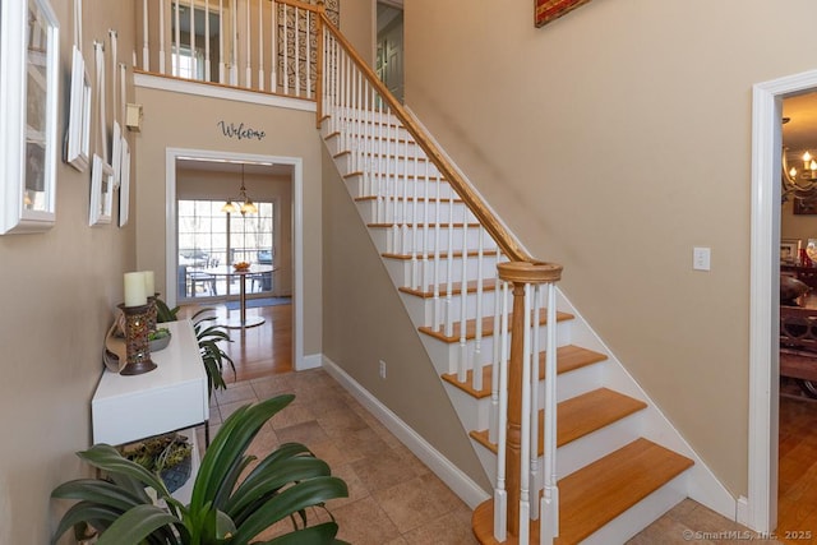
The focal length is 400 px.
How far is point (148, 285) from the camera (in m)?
2.189
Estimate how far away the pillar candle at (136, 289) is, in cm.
153.6
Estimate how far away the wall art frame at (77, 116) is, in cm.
108.1
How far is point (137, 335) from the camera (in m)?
1.539
